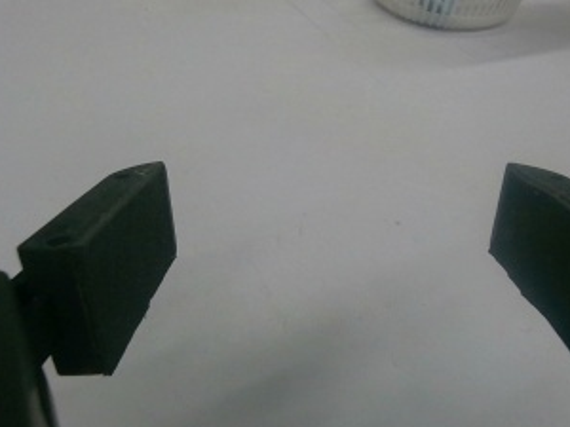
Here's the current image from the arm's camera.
Which has the lower depth value, pixel (x=306, y=278) or pixel (x=42, y=21)?
Answer: pixel (x=306, y=278)
Would you say pixel (x=477, y=118) sits under 0.3 m away from the camera? (yes/no)
Answer: yes
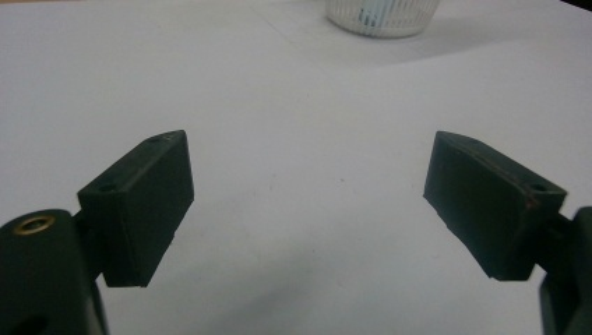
Which has the lower depth value, pixel (x=77, y=97) or pixel (x=589, y=119)?
Answer: pixel (x=77, y=97)
Would you say pixel (x=453, y=210) sits under 0.14 m away from the camera? (yes/no)
Answer: yes
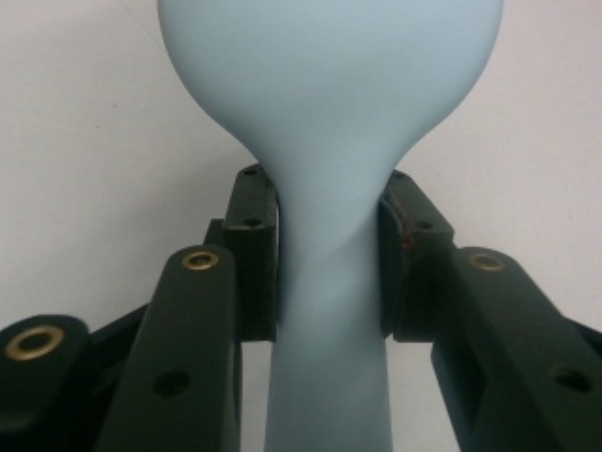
Which has the lower depth value, pixel (x=491, y=91) or pixel (x=341, y=268)?
Answer: pixel (x=341, y=268)
Would you say pixel (x=322, y=339) sits under 0.2 m away from the camera? (yes/no)
Answer: yes
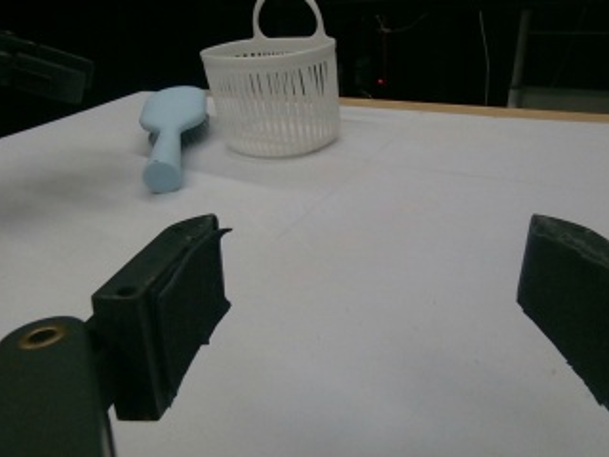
Which has the lower depth value, pixel (x=606, y=141) or pixel (x=136, y=431)?
Answer: pixel (x=136, y=431)
Would you say pixel (x=549, y=372) sits under 0.09 m away from the camera? (yes/no)
Answer: no
